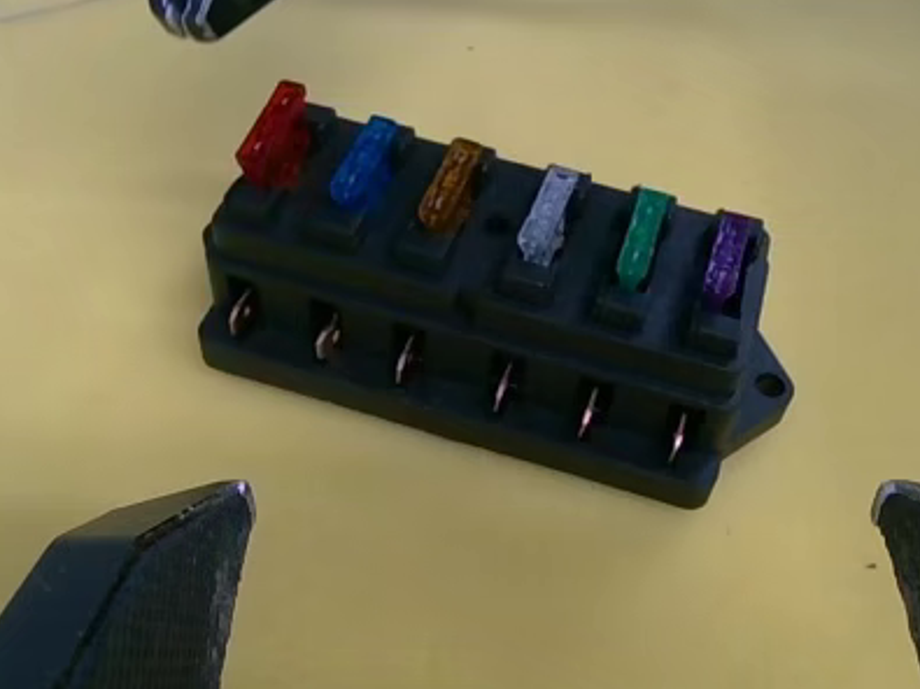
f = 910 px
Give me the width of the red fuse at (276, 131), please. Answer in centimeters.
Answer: About 1.0 cm.
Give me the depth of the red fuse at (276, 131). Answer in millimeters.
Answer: About 160 mm.
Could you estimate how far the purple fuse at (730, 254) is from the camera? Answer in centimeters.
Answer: About 14.9 cm.
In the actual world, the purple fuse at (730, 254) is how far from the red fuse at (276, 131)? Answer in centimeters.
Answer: About 8.1 cm.
